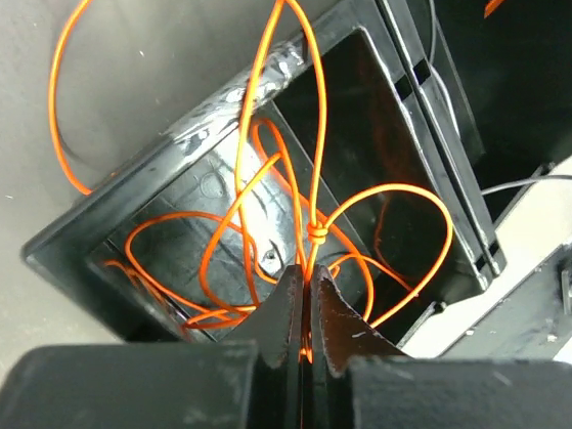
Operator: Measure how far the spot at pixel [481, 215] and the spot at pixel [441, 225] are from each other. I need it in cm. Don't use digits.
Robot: Two centimetres.
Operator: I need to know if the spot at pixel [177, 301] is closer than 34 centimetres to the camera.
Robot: Yes.
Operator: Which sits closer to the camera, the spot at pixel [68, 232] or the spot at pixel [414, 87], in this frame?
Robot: The spot at pixel [68, 232].
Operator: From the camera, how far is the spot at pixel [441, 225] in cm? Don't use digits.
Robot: Seventeen centimetres.
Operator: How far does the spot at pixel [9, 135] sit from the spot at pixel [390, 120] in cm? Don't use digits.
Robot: Fourteen centimetres.
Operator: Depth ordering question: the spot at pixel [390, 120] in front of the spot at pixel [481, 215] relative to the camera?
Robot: Yes.
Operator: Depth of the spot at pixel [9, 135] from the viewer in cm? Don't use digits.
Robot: Fifteen centimetres.
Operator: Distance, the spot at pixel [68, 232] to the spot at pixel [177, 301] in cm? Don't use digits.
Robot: Ten centimetres.
